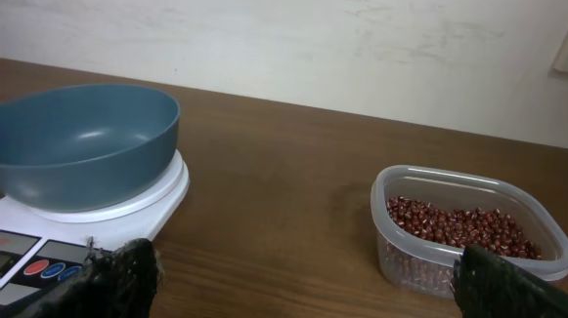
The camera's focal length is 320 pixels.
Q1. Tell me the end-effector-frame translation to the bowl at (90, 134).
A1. Left by 25.2 cm, down by 6.9 cm and forward by 25.6 cm.

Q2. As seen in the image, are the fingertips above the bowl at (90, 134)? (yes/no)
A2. No.

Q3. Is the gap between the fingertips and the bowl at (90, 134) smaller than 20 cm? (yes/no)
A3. No.

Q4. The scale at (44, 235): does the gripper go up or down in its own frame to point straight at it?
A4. Down.

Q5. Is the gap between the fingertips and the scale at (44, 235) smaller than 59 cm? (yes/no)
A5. Yes.

